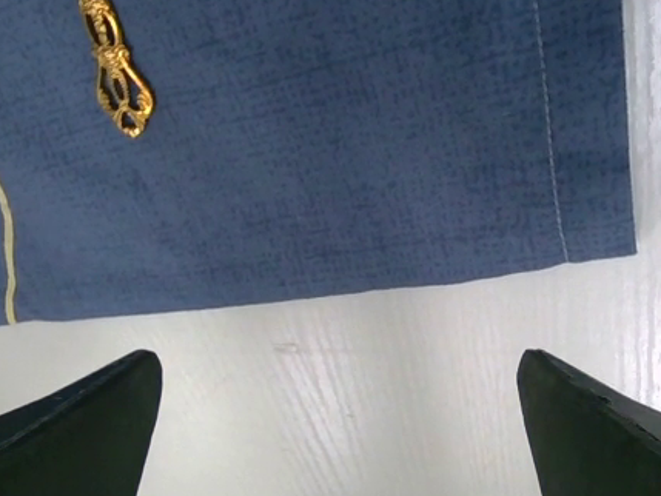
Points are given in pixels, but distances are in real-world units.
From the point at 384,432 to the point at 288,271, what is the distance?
0.314ft

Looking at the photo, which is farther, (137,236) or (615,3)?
(137,236)

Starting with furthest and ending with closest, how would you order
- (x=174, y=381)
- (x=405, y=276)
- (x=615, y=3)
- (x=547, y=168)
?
1. (x=174, y=381)
2. (x=405, y=276)
3. (x=547, y=168)
4. (x=615, y=3)

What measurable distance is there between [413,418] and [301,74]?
0.15 m

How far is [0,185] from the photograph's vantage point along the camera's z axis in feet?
0.80

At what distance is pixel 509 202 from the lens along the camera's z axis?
0.18 meters

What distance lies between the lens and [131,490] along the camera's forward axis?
0.425 feet

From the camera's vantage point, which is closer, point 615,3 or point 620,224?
point 615,3

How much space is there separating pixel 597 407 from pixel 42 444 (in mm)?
91

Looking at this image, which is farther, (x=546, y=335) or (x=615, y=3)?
(x=546, y=335)

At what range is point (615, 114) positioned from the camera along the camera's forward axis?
0.517 feet

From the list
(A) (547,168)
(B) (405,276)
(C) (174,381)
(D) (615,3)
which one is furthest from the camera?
(C) (174,381)

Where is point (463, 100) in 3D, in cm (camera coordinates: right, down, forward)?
(3.8, -4.2, 17.2)

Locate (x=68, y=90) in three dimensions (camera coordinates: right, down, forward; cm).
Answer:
(-8.8, -5.3, 20.9)

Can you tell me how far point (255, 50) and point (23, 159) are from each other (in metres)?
0.11

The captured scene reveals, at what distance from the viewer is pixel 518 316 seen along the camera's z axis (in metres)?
0.21

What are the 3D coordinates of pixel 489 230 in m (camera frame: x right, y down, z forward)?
(0.050, -0.005, 0.190)

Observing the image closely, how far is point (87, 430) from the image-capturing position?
4.21 inches

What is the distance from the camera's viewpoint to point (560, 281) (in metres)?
0.20

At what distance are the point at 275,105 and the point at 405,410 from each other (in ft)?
0.47

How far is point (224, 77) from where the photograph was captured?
18.8 centimetres

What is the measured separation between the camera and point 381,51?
17.0cm

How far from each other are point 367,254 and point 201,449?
0.564ft
